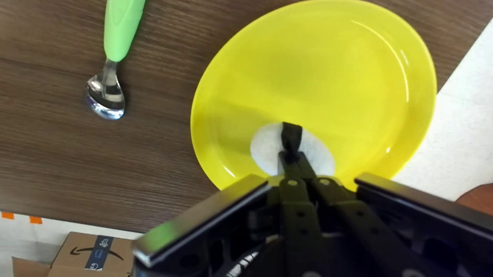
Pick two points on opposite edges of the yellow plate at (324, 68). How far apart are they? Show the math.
True size ≈ 17.4 cm
Opposite edges: (195, 94), (435, 95)
Apparent size = √((435 - 195)² + (95 - 94)²) = 240 px
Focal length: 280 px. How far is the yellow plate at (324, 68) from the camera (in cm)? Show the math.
Distance from the camera = focal length × true size / apparent size = 280 × 17.4 / 240 = 20.3 cm
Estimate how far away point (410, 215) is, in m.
0.11
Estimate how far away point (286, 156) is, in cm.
17.0
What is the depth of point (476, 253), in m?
0.09
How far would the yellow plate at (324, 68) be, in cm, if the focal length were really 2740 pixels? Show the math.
Distance from the camera = focal length × true size / apparent size = 2740 × 17.4 / 240 = 198.6 cm
